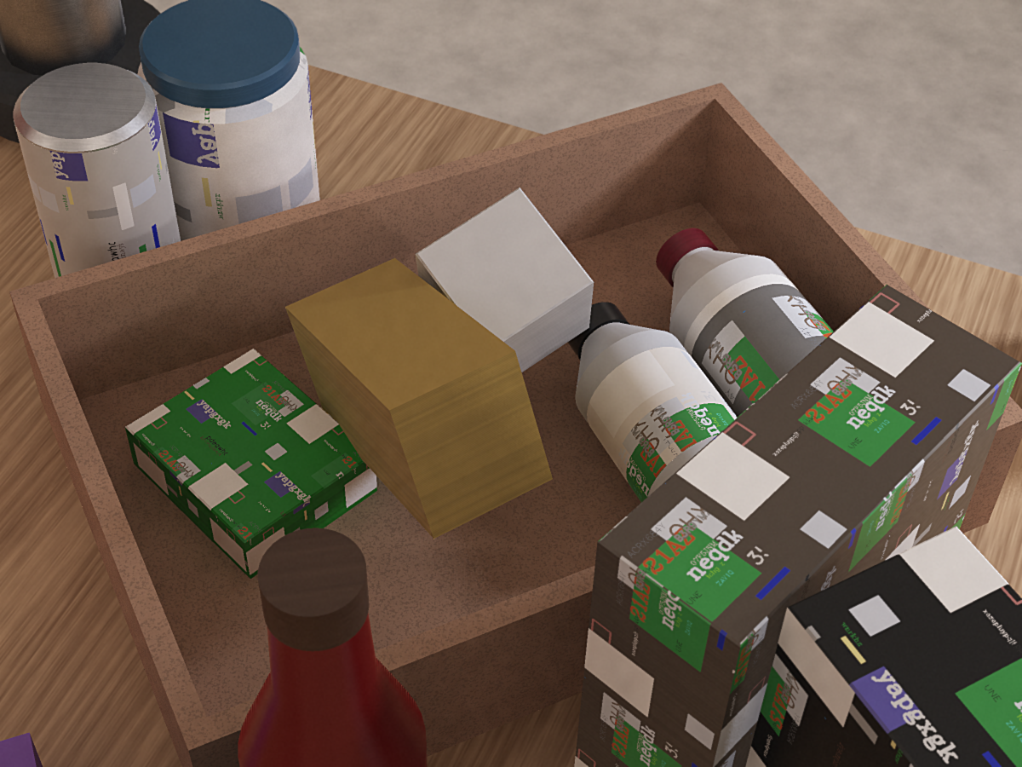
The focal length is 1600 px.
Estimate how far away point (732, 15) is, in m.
2.117
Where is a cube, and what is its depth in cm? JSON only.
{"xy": [512, 278], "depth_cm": 71.8}
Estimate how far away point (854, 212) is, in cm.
185.9
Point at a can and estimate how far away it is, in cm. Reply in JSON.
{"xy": [95, 165], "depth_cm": 74.4}
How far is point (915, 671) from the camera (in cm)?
45.8
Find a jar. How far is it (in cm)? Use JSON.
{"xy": [231, 112], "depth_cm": 78.7}
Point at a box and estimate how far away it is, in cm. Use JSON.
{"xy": [249, 458], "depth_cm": 72.8}
